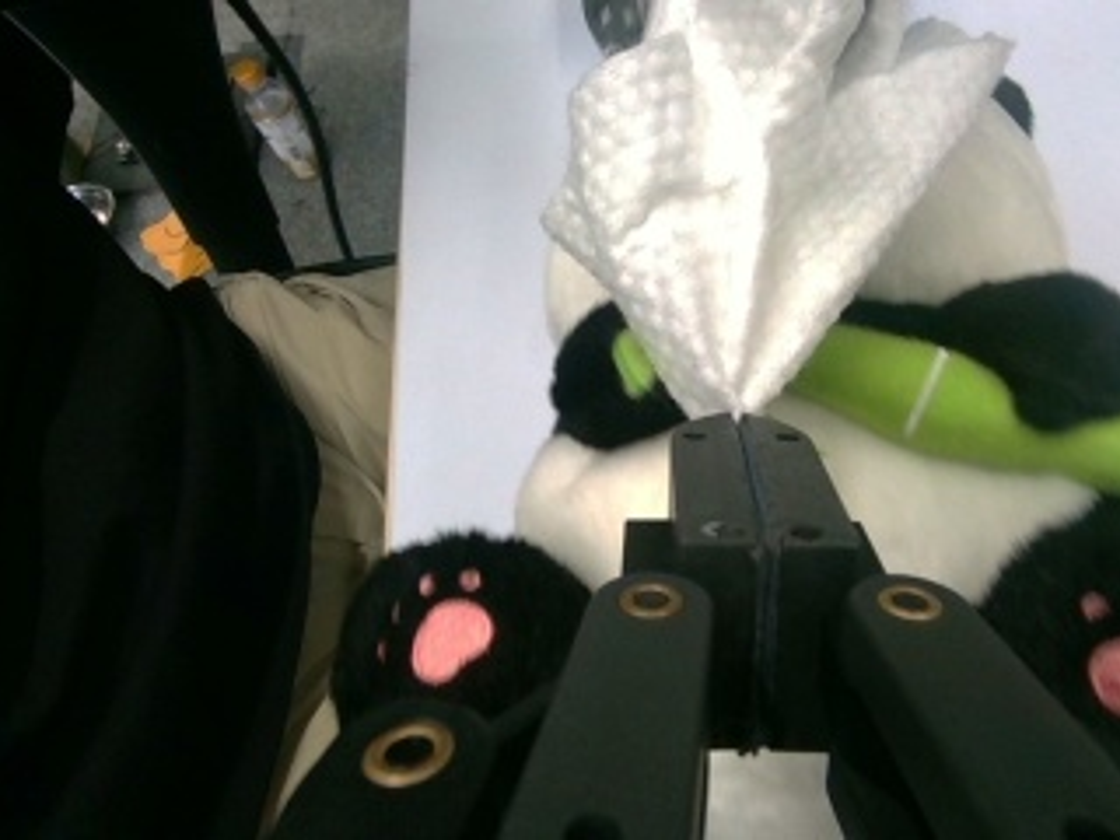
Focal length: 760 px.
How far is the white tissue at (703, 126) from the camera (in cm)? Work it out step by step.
Real span ≈ 4.4 cm
Opposite edges: (609, 60), (879, 248)
Span in the image = √((879 - 609)² + (248 - 60)²) = 329 px
Depth = focal length · real span / span in the image = 760 · 4.4 / 329 = 10.2 cm
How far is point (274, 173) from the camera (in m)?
1.279
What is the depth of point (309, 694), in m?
0.345
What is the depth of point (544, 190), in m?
0.312
